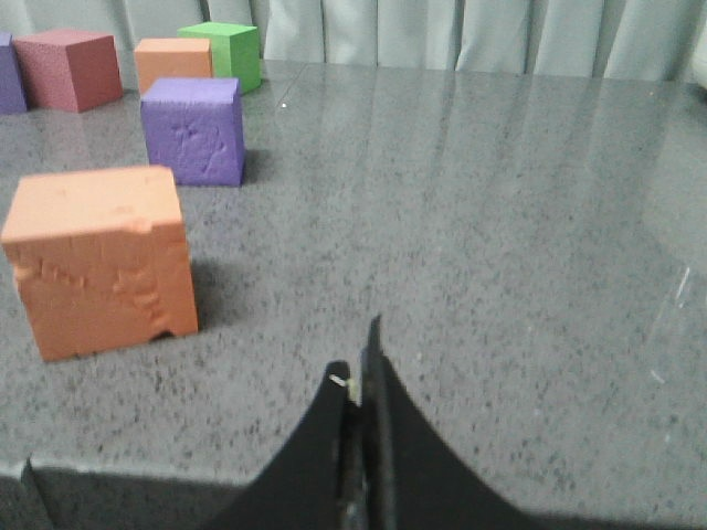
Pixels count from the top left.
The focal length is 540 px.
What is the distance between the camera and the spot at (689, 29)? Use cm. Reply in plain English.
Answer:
The spot at (689, 29) has a depth from the camera of 67.8 cm.
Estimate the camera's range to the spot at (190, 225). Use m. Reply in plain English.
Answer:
The spot at (190, 225) lies at roughly 0.331 m from the camera.
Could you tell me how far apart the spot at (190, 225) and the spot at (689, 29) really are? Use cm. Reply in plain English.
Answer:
The real-world distance between the spot at (190, 225) and the spot at (689, 29) is approximately 67.5 cm.
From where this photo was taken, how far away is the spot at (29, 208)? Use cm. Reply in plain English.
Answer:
From the viewpoint of this photo, the spot at (29, 208) is 21.7 cm away.
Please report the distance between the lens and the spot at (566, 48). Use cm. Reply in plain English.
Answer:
The range from the camera to the spot at (566, 48) is 69.4 cm.
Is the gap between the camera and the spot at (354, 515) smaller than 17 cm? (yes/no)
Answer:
yes
